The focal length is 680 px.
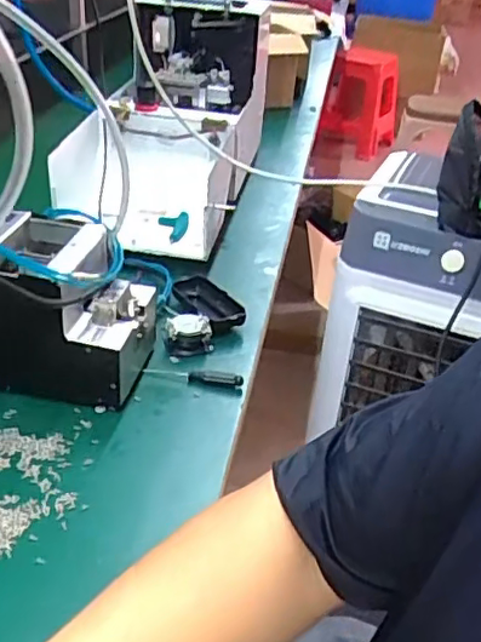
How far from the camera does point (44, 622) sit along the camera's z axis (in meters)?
0.50

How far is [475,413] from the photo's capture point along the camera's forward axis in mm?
332

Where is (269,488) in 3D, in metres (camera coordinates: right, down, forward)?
(0.018, 0.104, 0.418)

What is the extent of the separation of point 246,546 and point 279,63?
4.127 ft

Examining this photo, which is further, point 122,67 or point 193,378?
point 122,67

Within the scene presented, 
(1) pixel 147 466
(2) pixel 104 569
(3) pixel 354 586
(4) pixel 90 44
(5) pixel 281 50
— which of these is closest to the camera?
(3) pixel 354 586

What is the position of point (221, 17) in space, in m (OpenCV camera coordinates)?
(-0.031, -0.492, 1.116)

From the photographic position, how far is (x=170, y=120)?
1.03 m

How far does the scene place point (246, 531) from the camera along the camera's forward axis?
0.40 metres

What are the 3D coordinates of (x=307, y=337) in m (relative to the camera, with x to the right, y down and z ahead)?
(0.203, 0.050, 2.068)

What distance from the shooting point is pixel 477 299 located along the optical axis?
0.76m

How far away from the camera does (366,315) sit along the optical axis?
2.702 feet

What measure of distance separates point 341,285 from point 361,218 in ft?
0.27

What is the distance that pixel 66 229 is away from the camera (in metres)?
0.72

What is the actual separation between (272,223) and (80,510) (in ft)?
2.08

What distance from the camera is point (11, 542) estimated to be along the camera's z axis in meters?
0.55

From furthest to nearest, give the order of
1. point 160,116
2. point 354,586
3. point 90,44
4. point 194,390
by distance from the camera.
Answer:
point 90,44 → point 160,116 → point 194,390 → point 354,586

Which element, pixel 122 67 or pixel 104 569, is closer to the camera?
pixel 104 569

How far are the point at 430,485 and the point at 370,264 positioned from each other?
0.48m

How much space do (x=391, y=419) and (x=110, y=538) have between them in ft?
0.96

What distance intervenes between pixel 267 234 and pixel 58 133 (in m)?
0.35

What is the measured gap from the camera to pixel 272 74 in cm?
142.5

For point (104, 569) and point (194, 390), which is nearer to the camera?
point (104, 569)
